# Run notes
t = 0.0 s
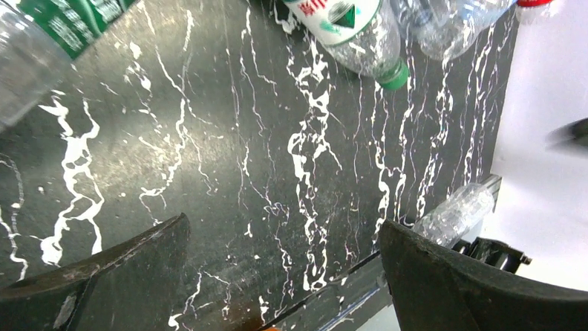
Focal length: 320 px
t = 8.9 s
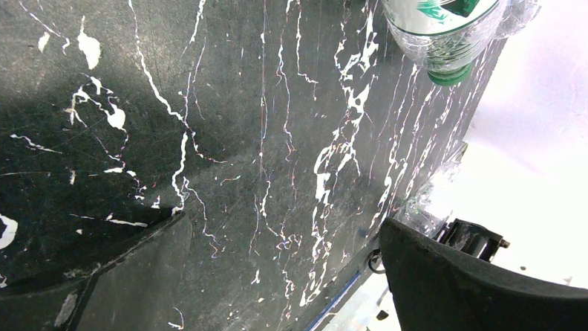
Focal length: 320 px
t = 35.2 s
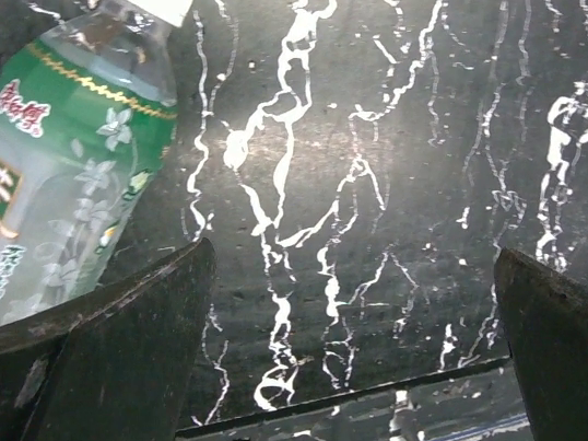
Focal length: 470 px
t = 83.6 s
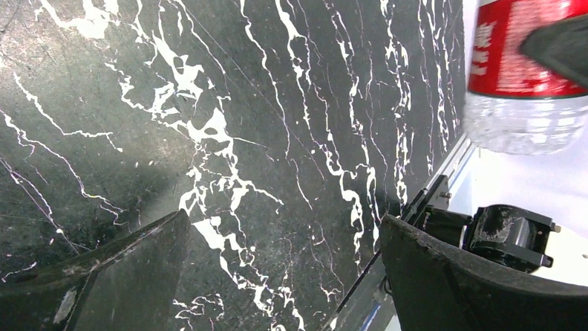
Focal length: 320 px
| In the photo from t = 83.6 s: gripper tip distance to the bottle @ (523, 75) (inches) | 6 |
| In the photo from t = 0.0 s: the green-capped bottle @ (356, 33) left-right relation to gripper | right |
